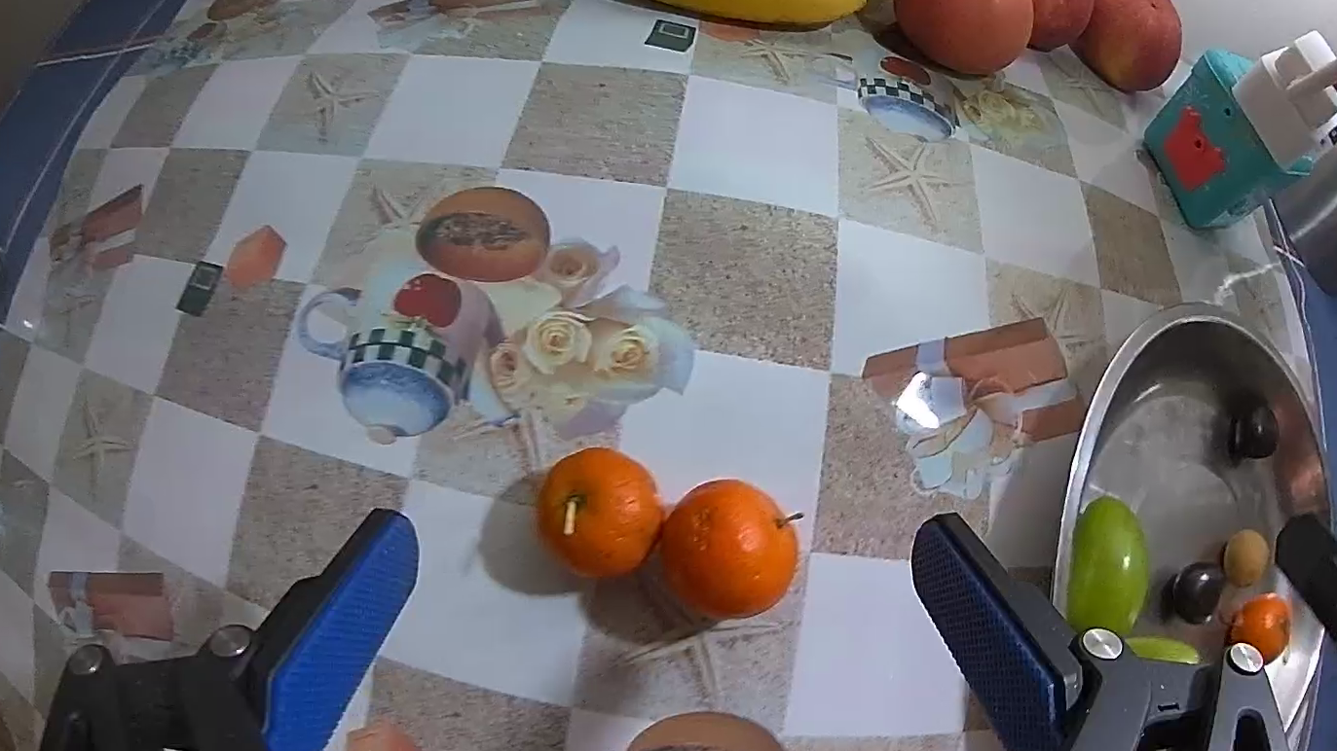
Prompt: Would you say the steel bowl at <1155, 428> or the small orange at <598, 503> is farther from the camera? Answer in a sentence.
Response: Comparing the steel bowl at <1155, 428> with the small orange at <598, 503>, the object at greater depth is the steel bowl.

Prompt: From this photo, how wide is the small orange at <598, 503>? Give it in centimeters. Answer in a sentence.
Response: The breadth of the small orange at <598, 503> is about 3.4 cm.

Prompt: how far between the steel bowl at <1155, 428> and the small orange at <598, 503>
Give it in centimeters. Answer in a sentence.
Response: The segment joining the steel bowl at <1155, 428> and the small orange at <598, 503> has a length of 23.7 cm.

